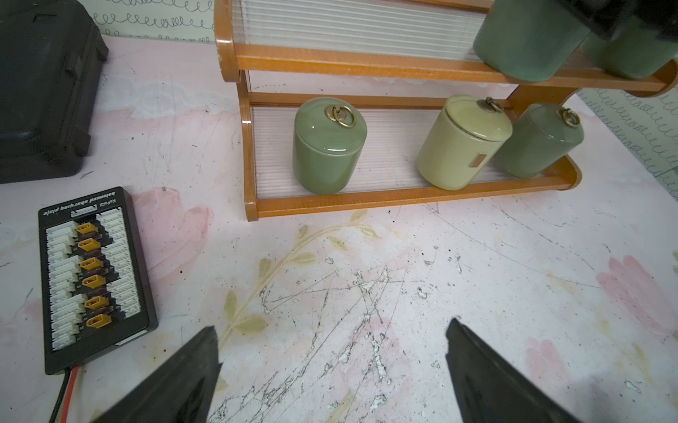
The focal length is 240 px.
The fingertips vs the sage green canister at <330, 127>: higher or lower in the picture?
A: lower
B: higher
A
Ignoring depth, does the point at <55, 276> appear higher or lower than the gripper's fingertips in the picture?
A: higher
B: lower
A
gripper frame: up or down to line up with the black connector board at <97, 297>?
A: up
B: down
B
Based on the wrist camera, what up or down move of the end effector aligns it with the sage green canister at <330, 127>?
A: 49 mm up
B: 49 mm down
A
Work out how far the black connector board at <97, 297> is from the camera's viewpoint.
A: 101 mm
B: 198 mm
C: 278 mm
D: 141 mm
B
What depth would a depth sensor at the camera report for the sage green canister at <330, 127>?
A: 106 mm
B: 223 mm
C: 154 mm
B
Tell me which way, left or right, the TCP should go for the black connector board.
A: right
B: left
B
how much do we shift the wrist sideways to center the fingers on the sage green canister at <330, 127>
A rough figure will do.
3 mm to the left.
